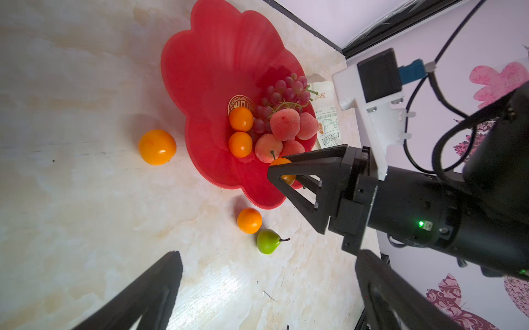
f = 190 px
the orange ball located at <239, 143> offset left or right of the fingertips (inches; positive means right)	-1.3
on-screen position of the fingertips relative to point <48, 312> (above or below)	above
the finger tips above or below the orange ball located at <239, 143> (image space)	below
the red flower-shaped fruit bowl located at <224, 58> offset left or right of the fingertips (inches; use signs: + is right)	-2.2
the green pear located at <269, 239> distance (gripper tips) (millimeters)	171
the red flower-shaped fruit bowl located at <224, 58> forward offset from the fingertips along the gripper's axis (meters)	0.228
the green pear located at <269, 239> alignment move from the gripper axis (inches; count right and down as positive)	[0.2, 4.8]
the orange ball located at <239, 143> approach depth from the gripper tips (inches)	6.3
